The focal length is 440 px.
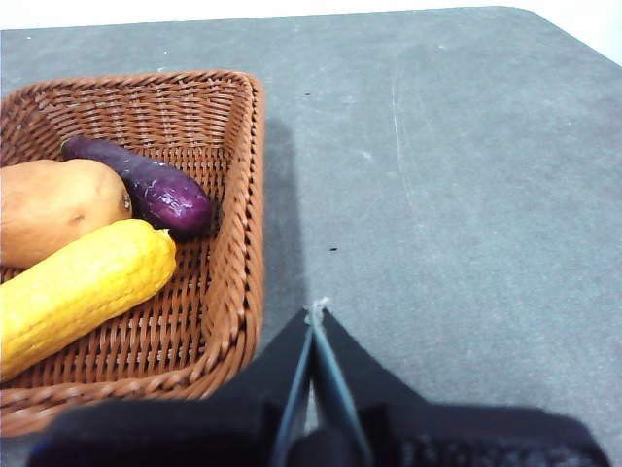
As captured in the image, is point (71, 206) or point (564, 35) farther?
point (564, 35)

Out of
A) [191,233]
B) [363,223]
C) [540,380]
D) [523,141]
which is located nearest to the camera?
[540,380]

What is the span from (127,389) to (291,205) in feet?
0.653

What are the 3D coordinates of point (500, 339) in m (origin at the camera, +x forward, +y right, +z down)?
(0.243, 0.100, 0.059)

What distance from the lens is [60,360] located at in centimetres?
22.2

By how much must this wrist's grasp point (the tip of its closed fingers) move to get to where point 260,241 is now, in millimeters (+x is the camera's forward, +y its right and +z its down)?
(78, -28, -21)

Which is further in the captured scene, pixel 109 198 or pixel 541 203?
pixel 541 203

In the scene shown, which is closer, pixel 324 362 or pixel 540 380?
pixel 324 362

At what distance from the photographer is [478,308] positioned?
0.258 m

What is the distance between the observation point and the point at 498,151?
0.383 metres

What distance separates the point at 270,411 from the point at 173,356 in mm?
178

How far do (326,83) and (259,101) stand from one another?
19.1cm

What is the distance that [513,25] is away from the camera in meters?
0.631

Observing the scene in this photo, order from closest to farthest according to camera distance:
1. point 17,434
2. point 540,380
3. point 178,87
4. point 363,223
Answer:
point 17,434
point 540,380
point 363,223
point 178,87

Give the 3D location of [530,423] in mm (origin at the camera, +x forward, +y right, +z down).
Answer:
(56, 27, 24)

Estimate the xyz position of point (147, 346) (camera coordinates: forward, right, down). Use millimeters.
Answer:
(228, -89, 59)

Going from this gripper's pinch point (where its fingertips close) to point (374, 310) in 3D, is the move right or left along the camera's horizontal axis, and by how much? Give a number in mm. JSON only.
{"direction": "right", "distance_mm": 33}

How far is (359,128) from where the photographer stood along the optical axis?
1.364 ft

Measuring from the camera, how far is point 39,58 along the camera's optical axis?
550mm

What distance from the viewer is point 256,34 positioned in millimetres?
613

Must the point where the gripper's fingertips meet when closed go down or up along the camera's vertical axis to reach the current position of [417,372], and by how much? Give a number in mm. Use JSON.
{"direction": "down", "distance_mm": 47}

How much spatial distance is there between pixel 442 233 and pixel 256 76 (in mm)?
313

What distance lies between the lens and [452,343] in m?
0.241

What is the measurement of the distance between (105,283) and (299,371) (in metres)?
0.154

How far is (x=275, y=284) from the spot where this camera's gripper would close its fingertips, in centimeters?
14.2

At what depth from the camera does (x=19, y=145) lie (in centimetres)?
31.2

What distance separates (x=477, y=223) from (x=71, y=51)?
55.4cm
